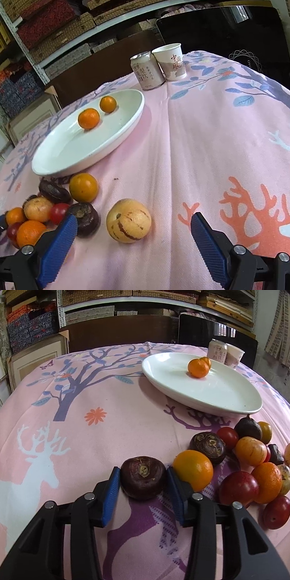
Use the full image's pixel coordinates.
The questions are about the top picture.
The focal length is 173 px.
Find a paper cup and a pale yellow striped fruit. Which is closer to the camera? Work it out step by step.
Paper cup: at (171, 62), depth ≈ 33.2 cm
Pale yellow striped fruit: at (128, 224), depth ≈ 13.1 cm
Comparison: 13.1 < 33.2
Closer to the camera: pale yellow striped fruit
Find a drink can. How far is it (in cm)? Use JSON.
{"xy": [147, 71], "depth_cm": 35.9}
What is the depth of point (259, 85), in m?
0.206
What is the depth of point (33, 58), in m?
0.940
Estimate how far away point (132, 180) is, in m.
0.208
